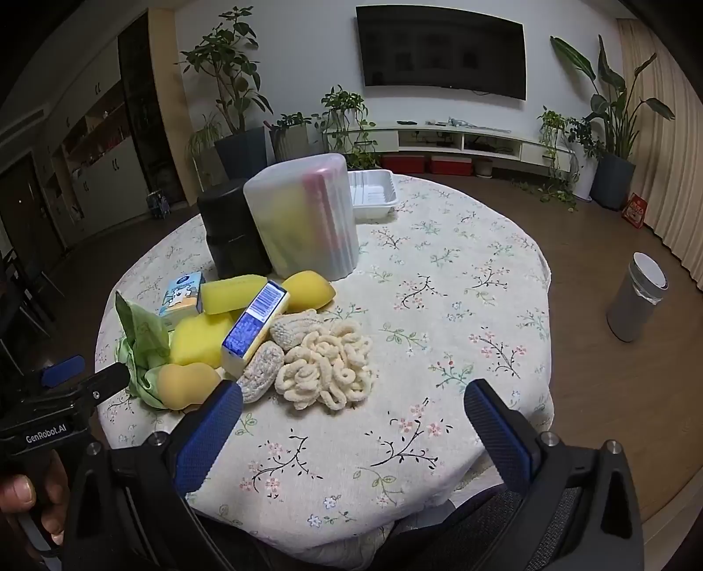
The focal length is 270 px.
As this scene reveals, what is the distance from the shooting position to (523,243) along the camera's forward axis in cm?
30.8

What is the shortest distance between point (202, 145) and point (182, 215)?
2.150ft

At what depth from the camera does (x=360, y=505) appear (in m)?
0.134

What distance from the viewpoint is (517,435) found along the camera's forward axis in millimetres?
65

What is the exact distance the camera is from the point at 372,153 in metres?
1.687

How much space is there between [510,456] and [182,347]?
25.0cm

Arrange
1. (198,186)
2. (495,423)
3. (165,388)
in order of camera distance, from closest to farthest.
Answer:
(495,423) < (165,388) < (198,186)

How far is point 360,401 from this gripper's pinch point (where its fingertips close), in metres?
0.069

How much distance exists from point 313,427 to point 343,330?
75 mm

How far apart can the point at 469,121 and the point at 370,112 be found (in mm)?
802

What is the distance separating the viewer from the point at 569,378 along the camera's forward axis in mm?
620

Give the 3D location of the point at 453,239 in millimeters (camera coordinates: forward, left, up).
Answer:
(335, -134, 88)

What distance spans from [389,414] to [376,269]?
0.171 meters

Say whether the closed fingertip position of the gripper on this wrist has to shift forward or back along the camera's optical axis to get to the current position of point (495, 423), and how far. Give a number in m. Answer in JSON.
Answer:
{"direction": "back", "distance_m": 0.052}

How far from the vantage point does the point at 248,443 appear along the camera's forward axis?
0.553 feet

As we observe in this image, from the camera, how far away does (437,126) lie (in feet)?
5.190

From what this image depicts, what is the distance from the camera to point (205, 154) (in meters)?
1.906

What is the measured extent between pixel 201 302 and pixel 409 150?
1917 mm

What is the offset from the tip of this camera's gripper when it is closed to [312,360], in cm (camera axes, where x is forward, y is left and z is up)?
(6.0, 3.0, -0.3)

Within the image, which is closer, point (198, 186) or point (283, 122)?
point (283, 122)

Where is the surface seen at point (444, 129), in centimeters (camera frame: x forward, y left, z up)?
(152.0, -64.6, 123.6)

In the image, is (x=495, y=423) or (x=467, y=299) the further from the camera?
(x=467, y=299)

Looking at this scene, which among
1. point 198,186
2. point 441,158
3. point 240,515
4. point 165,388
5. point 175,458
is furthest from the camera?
point 198,186

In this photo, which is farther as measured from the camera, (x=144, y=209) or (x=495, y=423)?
(x=144, y=209)

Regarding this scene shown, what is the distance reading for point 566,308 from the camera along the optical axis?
0.805 metres

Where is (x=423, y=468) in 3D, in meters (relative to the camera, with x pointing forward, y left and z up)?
(0.147, -0.046, -0.106)

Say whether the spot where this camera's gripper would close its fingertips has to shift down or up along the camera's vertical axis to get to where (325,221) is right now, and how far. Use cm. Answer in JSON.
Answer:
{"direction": "up", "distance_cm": 11.7}
